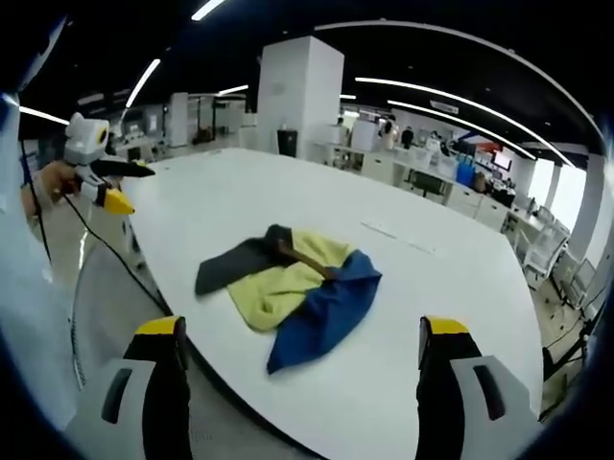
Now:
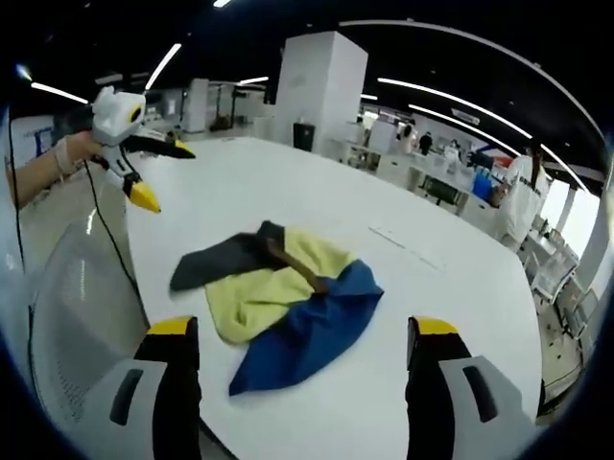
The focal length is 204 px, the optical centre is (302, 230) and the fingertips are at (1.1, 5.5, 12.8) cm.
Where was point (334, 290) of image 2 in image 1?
[340, 276]
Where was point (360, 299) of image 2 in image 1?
[362, 281]
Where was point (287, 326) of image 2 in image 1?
[307, 309]
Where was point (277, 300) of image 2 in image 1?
[295, 289]
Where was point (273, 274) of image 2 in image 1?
[286, 269]
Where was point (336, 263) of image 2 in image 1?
[338, 254]
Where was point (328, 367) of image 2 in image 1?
[346, 339]
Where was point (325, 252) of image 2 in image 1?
[328, 246]
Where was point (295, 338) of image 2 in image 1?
[316, 318]
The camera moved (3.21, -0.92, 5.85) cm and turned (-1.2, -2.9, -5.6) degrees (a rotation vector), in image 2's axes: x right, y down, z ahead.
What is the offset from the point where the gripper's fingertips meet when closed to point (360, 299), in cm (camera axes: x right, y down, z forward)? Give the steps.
Same point in image 1: (362, 281)
Lens distortion: too large to triangulate
Depth by eye ~ 31.7 cm
Right of the camera ~ 9.6 cm
Down from the camera ~ 11.5 cm
From the fingertips = (right, down, depth) - fingertips = (9.6, 11.5, 31.7) - (1.1, 5.5, 12.8) = (8.5, 6.0, 18.9) cm
Would closing now pinch that exact spot? no
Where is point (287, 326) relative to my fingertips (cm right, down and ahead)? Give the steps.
Same point in image 1: (307, 309)
Lens distortion: small
Corrected for the turn = (307, 309) rotated by (1.2, 2.9, 5.6) degrees = (310, 305)
Shift in x = 310 - 287 = 23 px
Pixels from centre = 310 - 302 = 8 px
Depth = (focal length * move right - pixels from centre * move ahead) / shift = (204 * 3.21 - 8 * 5.85) / 23 = (654.84 - 46.8) / 23 = 608.04 / 23 = 26.4 cm
Right of the camera ~ -2.2 cm
Down from the camera ~ 13.5 cm
From the fingertips = (right, down, depth) - fingertips = (-2.2, 13.5, 26.4) - (1.1, 5.5, 12.8) = (-3.3, 8.0, 13.6) cm
Would closing now pinch that exact spot? no
